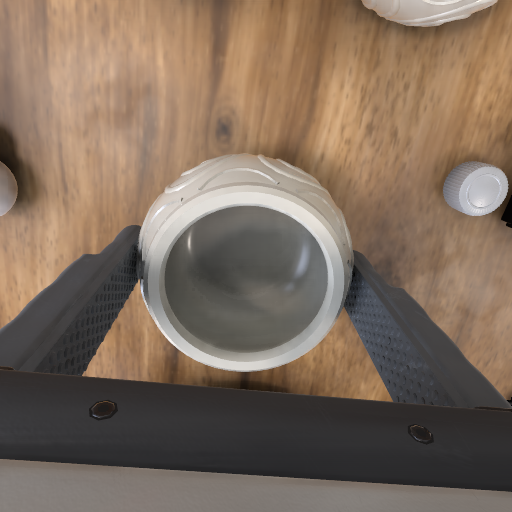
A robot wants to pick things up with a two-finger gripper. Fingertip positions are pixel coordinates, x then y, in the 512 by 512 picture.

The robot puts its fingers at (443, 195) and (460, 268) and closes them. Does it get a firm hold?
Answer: No

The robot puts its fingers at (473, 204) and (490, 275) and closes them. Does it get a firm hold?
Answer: No

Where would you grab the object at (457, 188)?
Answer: [[450, 226], [491, 144]]

